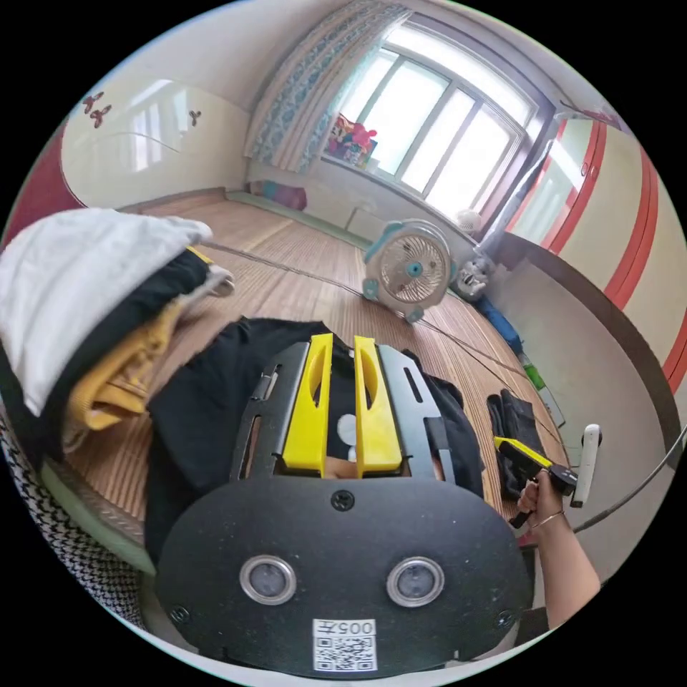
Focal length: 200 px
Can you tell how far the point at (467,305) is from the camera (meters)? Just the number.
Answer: 1.56
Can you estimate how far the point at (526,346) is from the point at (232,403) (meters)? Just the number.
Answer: 2.06
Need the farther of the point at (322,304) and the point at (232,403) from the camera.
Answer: point at (322,304)
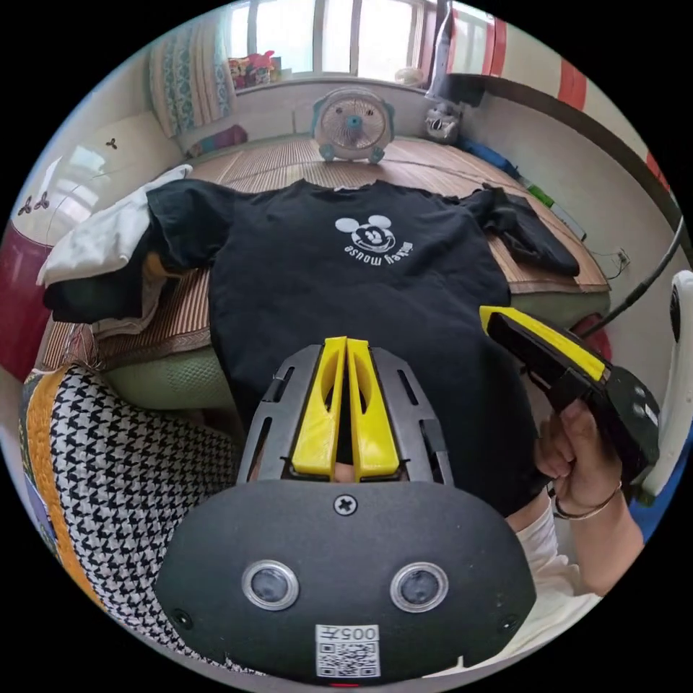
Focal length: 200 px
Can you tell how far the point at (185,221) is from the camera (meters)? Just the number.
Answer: 0.27
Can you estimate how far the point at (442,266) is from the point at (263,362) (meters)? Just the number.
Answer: 0.39
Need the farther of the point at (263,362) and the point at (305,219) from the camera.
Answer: point at (305,219)
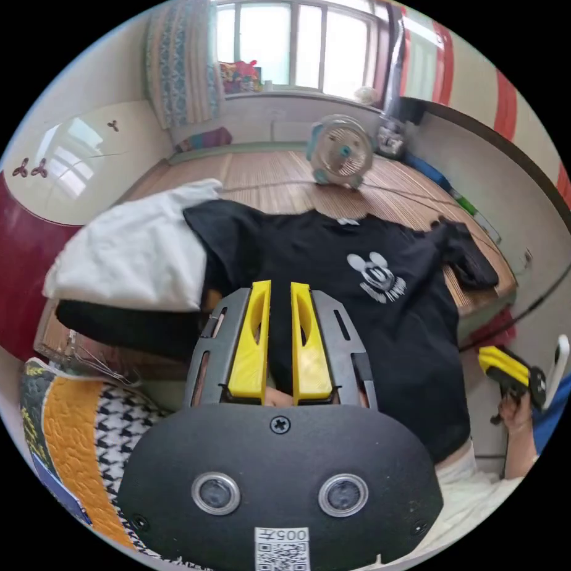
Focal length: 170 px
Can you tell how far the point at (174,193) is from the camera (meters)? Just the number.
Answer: 0.35
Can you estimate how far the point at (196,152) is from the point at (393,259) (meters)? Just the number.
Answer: 1.85
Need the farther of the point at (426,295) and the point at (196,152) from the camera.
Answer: point at (196,152)
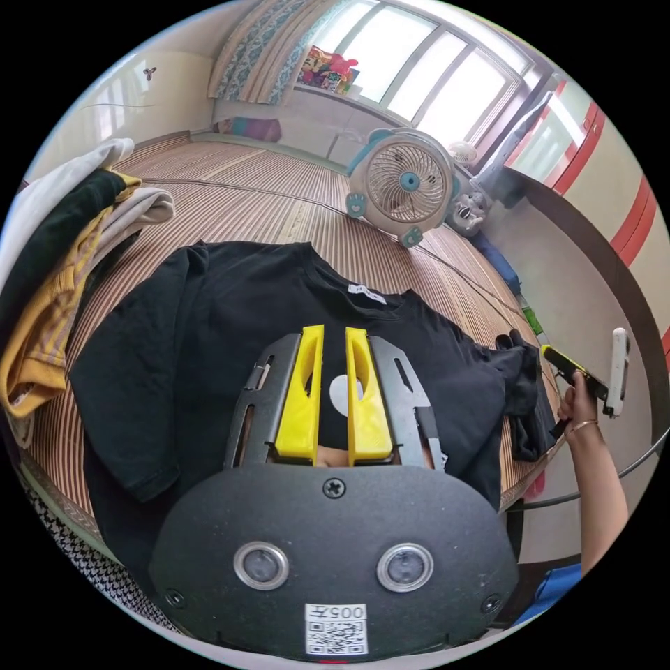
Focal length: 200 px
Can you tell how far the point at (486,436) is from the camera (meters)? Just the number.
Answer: 0.27
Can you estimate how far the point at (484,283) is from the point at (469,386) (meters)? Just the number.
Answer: 0.80
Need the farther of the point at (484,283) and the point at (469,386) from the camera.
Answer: point at (484,283)
